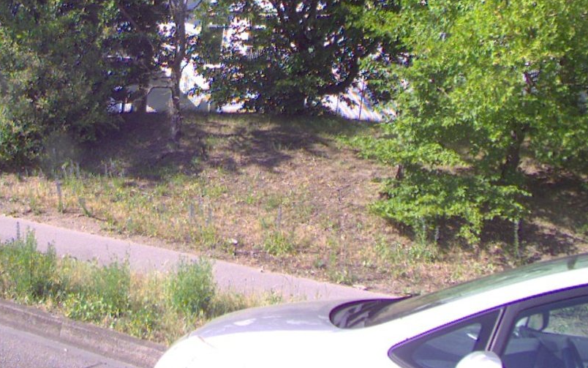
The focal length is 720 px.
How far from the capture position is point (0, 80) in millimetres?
14044

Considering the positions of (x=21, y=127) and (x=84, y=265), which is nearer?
(x=84, y=265)

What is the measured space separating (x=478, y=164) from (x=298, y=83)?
4496mm

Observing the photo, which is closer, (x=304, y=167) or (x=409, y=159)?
(x=409, y=159)

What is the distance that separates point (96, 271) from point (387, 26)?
6.99m

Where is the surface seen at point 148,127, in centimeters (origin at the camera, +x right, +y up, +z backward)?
(-314, 117, -1533)

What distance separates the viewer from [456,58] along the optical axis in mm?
10322

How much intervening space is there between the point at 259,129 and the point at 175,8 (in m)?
2.98

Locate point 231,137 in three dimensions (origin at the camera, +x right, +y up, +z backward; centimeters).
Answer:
(-128, 90, -1466)

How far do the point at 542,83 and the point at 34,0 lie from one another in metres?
10.3

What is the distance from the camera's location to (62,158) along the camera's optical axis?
44.4 feet

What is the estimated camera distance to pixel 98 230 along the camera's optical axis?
10721 millimetres

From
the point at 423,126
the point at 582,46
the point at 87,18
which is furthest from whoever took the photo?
the point at 87,18

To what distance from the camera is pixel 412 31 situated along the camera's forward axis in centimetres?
1216

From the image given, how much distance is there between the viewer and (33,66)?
13.3 m

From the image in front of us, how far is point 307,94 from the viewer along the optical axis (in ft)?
51.3

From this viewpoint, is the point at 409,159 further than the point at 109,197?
No

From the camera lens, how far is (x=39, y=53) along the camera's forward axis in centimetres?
1433

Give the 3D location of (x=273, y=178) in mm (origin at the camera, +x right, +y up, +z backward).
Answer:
(-378, 83, -12802)

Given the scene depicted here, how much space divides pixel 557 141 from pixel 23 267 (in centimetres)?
676

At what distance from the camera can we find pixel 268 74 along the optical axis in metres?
16.4

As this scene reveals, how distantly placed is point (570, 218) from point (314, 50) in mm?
7261

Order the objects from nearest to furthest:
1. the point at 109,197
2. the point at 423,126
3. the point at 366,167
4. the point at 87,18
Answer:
the point at 423,126, the point at 109,197, the point at 366,167, the point at 87,18
